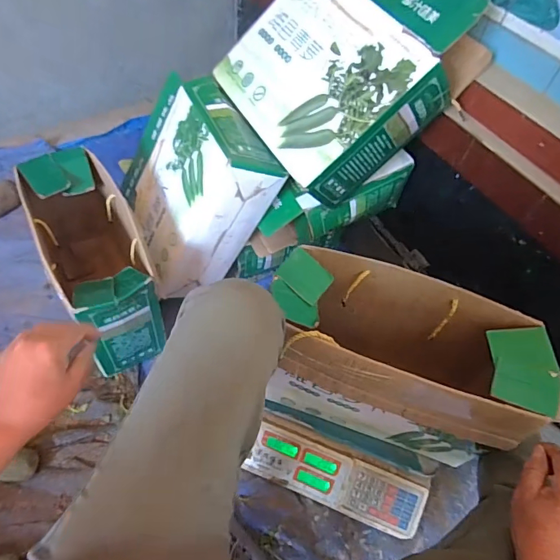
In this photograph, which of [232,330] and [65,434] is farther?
[65,434]

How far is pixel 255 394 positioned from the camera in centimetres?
41.1

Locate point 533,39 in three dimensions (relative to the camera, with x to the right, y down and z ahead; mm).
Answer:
(375, -358, 666)

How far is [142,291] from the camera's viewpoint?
2.203ft

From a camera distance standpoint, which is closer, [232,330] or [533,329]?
[232,330]

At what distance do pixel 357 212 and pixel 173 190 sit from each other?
366mm

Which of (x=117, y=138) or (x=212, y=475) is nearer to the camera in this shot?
(x=212, y=475)

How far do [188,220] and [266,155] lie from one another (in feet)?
0.59

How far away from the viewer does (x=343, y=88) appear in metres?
0.68

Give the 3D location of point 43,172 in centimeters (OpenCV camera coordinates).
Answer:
(-44.3, -20.1, 77.5)

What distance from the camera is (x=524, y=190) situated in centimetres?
70.0

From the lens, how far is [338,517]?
74.1 cm

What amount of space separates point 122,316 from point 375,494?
51.7 centimetres

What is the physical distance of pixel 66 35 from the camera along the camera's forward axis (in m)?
1.03

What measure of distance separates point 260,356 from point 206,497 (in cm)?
13.5

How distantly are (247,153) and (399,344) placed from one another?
41.2cm

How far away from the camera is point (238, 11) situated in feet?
3.90

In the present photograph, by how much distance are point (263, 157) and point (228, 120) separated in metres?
0.09

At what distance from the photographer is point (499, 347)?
0.58 meters

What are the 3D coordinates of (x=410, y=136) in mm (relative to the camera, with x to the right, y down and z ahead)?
(216, -240, 733)

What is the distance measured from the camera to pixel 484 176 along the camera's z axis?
762 millimetres

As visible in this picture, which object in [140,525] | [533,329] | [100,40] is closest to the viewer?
[140,525]

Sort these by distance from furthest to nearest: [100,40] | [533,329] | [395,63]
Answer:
[100,40]
[395,63]
[533,329]
